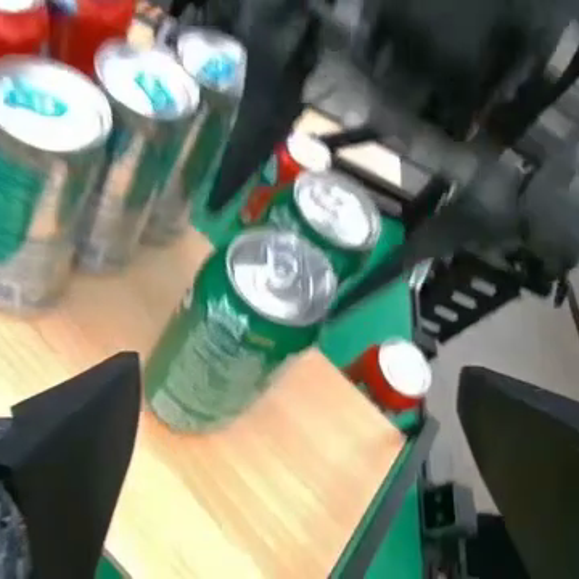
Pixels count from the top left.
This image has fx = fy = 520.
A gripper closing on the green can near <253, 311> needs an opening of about 5.4 cm.
